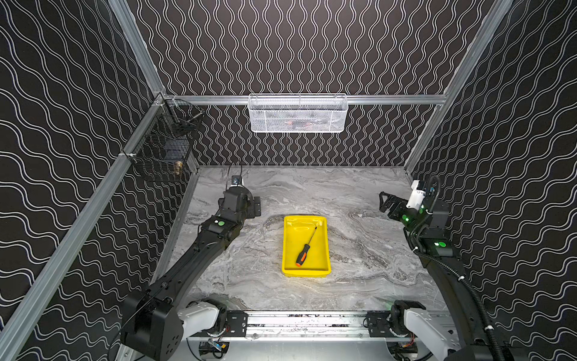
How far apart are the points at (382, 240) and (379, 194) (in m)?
0.291
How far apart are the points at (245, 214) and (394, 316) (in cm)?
55.0
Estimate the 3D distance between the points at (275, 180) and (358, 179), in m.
0.433
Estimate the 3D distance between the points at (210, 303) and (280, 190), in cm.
60.6
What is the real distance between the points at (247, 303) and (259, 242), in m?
0.236
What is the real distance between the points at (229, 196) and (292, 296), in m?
0.462
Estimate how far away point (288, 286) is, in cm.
84.3
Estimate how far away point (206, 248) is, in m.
0.515
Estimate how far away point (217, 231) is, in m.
0.559
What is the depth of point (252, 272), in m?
0.877
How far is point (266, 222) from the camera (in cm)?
101.5
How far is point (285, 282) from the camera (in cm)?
85.3
